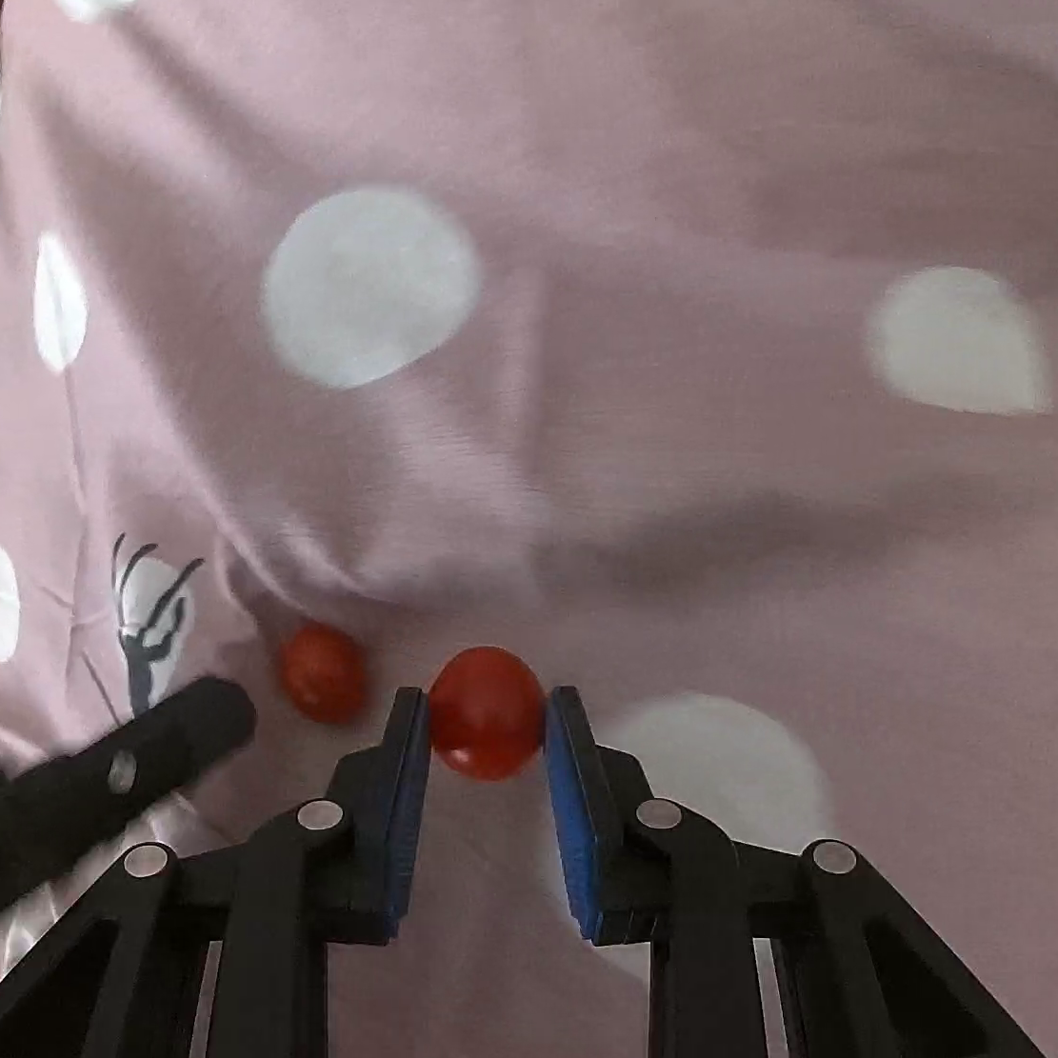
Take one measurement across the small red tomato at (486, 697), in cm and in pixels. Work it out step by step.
True size ≈ 2.8 cm
Edge pixels: (486, 647), (486, 780)
Size in pixels = 780 − 647 = 133 px
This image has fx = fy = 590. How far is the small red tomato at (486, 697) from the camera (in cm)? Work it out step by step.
Depth = focal length × true size / size in pixels = 590 × 2.8 / 133 = 12.4 cm
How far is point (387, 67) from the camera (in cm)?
13.2
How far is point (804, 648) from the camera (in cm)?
13.2
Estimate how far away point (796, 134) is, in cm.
11.7
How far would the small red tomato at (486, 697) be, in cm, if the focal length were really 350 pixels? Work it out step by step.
Depth = focal length × true size / size in pixels = 350 × 2.8 / 133 = 7.4 cm
